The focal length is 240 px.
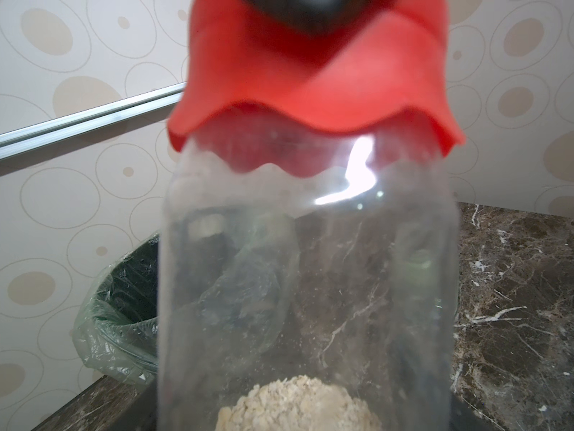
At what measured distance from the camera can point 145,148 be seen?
515mm

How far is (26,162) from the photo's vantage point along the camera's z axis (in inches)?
16.36

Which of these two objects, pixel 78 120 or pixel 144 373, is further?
pixel 78 120

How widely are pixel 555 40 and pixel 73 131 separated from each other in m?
0.872

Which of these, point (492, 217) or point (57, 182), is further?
point (492, 217)

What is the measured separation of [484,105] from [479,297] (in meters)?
0.422

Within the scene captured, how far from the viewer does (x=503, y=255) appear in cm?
44.1

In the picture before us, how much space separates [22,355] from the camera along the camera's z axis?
1.503 ft

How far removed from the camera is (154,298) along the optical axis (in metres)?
0.342

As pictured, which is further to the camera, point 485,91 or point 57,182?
point 485,91

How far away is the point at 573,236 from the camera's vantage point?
0.427m

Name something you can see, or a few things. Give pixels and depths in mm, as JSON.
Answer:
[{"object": "oatmeal", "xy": [298, 404], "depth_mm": 44}]

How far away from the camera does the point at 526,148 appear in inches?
20.51

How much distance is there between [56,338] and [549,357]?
2.644 ft

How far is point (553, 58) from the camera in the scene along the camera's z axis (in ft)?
1.429

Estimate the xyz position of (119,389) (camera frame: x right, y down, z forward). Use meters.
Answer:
(-0.315, 0.308, 0.467)

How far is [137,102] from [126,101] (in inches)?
0.69

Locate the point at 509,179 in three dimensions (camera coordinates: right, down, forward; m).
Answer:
(0.546, -0.083, 0.568)
